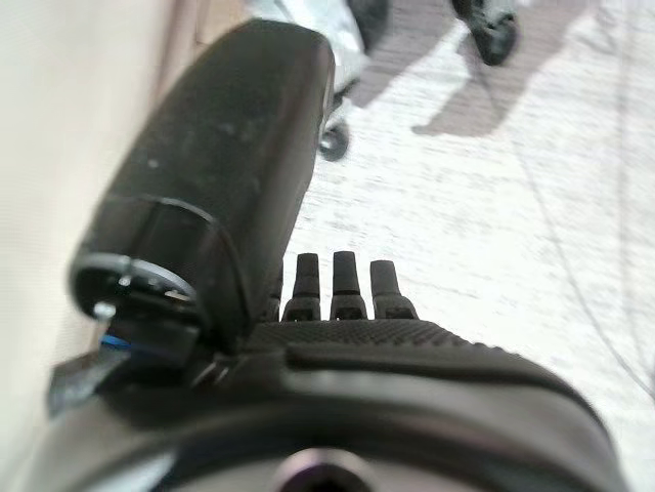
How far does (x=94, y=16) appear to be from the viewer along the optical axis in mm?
263

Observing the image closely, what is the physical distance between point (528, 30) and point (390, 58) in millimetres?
223

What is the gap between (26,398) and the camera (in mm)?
306

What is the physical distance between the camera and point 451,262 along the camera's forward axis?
0.58 m

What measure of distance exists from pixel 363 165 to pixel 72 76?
1.491ft

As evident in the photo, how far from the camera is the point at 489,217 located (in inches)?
21.92

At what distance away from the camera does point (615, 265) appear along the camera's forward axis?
0.52 metres

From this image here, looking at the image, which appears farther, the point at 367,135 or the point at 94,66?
the point at 367,135

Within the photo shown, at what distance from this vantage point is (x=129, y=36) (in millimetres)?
291

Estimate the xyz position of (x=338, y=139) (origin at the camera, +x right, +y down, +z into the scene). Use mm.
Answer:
(68, -200, 594)

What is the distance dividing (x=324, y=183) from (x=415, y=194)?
171 mm

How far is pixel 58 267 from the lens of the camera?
29.5 cm

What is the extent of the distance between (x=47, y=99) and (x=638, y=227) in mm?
813

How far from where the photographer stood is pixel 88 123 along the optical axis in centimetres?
28.2

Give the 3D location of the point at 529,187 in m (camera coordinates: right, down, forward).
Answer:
(0.392, -0.098, 0.538)

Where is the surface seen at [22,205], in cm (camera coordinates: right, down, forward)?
(-23.7, -3.3, 26.2)

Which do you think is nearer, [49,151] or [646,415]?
[49,151]

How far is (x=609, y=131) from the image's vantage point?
501mm

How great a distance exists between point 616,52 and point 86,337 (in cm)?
86.1

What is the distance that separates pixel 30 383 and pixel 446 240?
619 mm
